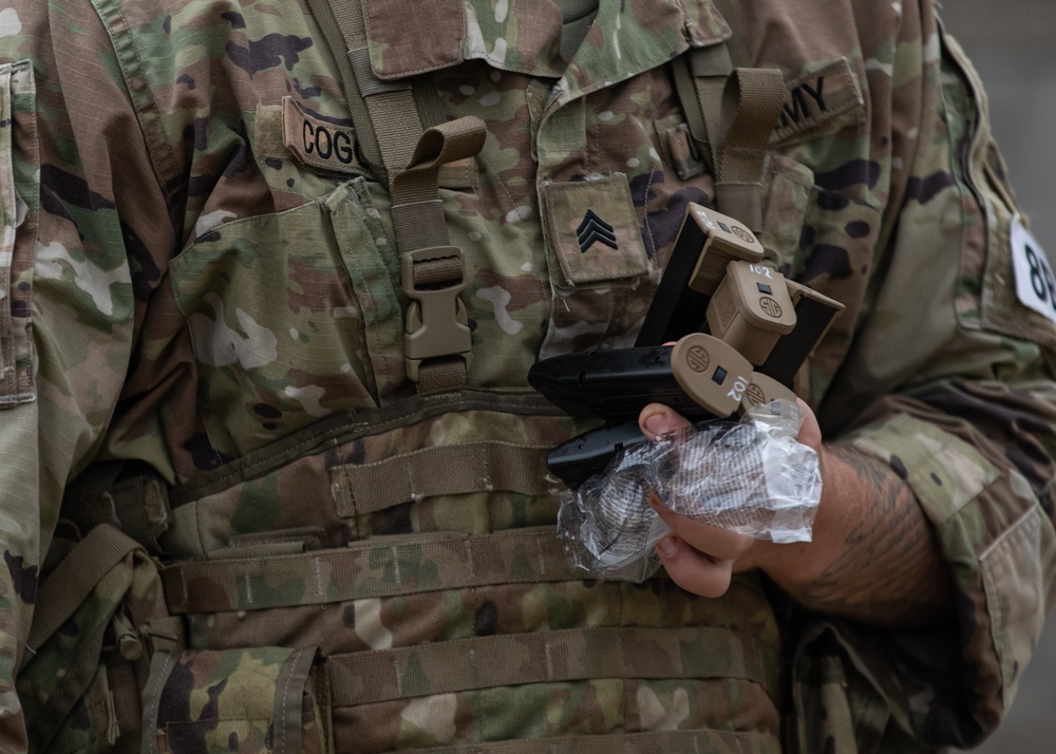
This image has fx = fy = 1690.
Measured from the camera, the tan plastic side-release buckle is 866 millimetres away.
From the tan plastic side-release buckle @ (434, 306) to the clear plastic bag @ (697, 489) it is 168 millimetres.
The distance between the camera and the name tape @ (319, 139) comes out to 859 millimetres.
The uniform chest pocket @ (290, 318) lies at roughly 864 millimetres from the camera.
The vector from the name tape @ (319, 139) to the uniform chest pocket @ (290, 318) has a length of 92 millimetres.
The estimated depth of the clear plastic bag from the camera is 804 millimetres.
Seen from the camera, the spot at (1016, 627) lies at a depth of 973 millimetres.
